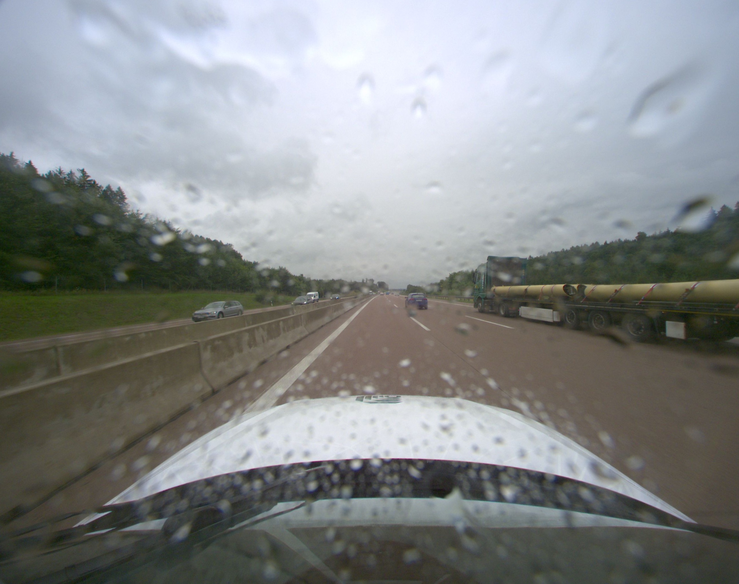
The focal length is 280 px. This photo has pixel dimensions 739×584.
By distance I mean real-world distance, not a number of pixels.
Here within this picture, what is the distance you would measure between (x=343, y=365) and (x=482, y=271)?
1620 cm

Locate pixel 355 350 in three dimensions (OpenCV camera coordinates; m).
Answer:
(-0.54, 1.61, 7.56)

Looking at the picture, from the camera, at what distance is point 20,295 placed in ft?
80.6

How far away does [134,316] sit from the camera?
95.1ft

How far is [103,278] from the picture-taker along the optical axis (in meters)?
33.0

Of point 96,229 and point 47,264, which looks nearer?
point 47,264

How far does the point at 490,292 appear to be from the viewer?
719 inches

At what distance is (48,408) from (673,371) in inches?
341

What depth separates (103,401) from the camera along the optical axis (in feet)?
9.06

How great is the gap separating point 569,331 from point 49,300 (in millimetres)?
38659

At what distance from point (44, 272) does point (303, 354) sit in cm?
3915

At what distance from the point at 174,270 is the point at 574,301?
5256 centimetres

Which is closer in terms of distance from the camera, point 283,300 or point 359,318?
point 359,318

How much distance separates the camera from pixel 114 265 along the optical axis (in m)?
33.4

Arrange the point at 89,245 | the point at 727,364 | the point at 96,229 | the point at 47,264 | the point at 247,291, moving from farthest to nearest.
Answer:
the point at 247,291 → the point at 96,229 → the point at 89,245 → the point at 47,264 → the point at 727,364

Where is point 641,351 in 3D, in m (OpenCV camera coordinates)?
(6.55, 1.48, 6.78)

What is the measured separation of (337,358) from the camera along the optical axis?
6.55 meters

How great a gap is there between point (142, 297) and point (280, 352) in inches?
1501

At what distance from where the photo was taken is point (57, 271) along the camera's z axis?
98.5ft

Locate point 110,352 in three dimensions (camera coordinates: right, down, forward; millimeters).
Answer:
(-4914, 1147, 5144)

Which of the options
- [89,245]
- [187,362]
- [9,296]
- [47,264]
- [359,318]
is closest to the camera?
[187,362]

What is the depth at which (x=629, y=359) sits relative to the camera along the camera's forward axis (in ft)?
19.7

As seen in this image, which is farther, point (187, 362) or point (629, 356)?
point (629, 356)
